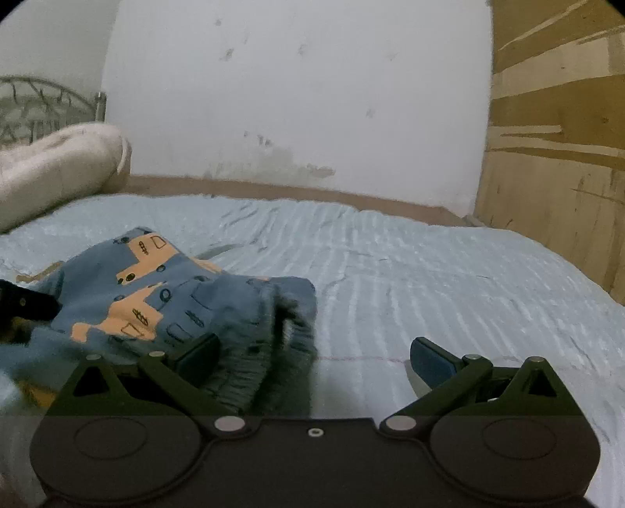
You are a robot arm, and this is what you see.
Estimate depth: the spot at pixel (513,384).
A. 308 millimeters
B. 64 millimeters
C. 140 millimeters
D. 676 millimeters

B.

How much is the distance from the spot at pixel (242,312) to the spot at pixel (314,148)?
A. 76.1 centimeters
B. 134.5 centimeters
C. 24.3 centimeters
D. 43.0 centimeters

B.

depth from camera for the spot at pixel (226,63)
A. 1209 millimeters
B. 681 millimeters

A.

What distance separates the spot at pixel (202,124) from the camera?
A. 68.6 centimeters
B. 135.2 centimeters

B.

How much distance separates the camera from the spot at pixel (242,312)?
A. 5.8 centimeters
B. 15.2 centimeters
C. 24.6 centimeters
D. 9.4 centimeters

B.

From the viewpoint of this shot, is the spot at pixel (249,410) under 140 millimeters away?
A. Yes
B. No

A.

